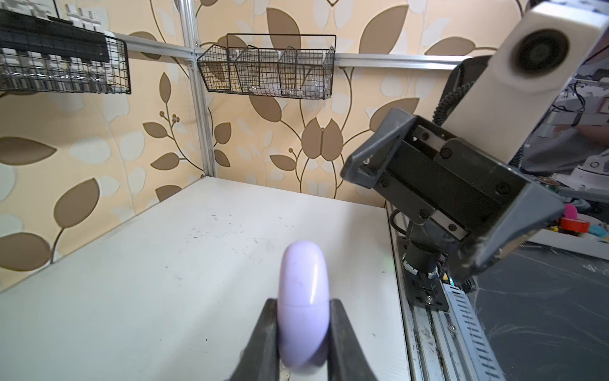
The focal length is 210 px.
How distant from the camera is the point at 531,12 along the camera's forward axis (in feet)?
0.35

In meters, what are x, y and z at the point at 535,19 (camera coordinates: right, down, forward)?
(0.118, -0.082, 0.108)

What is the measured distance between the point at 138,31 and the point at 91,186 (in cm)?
40.2

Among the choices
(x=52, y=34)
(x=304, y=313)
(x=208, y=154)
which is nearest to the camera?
(x=304, y=313)

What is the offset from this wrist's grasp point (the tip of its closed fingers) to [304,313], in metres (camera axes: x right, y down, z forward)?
(0.001, -0.011, -0.020)

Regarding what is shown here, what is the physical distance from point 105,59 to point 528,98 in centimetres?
56.5

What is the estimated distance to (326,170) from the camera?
787mm

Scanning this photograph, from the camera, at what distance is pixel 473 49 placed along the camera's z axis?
1.809 feet

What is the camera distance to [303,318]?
2.91 inches

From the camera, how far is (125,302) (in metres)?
0.38

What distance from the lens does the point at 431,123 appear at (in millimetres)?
167

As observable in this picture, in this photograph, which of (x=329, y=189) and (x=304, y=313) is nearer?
(x=304, y=313)

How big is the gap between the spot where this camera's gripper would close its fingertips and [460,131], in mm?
164

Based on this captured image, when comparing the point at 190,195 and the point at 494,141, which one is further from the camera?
the point at 190,195

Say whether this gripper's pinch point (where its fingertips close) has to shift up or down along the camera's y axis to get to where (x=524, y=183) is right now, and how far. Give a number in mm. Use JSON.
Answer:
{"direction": "up", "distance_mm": 55}

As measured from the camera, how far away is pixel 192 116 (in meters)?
0.80

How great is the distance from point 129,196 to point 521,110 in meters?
0.80

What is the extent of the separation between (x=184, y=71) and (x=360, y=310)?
2.791ft

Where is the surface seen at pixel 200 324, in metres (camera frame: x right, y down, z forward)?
(-0.172, 0.208, 0.352)

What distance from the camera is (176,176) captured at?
29.96 inches

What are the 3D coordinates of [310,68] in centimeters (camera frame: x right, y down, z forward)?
(1.8, -33.2, 61.7)

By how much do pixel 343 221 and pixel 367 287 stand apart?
225 mm

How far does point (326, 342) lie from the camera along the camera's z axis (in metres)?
0.08

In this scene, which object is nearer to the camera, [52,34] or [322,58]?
[52,34]

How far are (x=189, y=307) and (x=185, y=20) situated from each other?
80.1 cm

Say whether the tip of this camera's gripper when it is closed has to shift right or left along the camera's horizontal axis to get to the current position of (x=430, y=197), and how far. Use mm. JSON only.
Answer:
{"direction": "right", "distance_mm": 105}

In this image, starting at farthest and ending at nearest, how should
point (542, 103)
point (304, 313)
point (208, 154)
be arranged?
point (208, 154) > point (542, 103) > point (304, 313)
